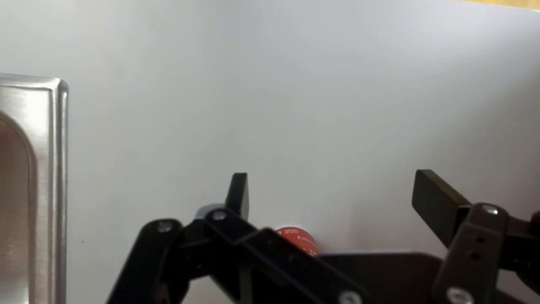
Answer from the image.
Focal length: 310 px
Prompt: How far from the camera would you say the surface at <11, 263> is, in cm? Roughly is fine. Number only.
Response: 31

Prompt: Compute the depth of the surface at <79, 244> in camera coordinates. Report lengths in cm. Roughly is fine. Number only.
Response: 30

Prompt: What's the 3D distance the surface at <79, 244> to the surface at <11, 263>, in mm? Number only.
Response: 73

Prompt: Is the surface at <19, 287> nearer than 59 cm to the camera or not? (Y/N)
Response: Y.

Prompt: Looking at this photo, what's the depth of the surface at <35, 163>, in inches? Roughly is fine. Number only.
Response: 12

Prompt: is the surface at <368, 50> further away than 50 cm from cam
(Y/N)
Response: N.

